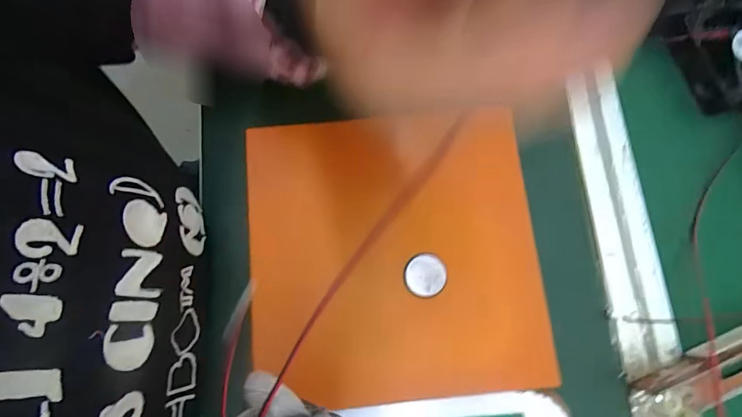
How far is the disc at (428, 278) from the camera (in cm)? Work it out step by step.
Endpoints: (425, 252), (425, 298)
Physical size ≈ 3.1 cm
Size in pixels = 298 − 252 = 46 px
Focal length ≈ 420 px
Depth = focal length × physical size ÷ size in pixels = 420 × 3.1 ÷ 46 = 28.3 cm
